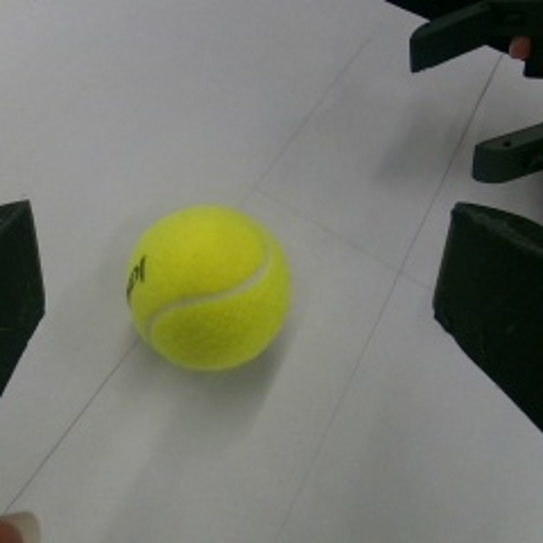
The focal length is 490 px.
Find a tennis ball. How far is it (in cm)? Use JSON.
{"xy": [209, 281], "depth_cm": 17.1}
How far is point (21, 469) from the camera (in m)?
0.185
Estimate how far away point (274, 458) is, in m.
0.203
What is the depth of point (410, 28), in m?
0.395
